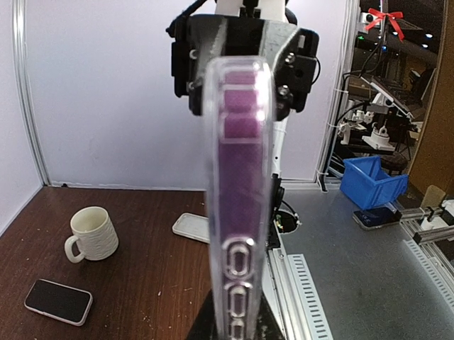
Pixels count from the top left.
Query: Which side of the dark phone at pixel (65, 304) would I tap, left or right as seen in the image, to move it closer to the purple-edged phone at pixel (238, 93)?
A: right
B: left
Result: B
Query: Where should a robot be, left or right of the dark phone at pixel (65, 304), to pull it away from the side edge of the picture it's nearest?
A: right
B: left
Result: A
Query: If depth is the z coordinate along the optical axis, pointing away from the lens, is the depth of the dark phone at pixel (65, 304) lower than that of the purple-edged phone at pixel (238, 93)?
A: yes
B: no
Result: B
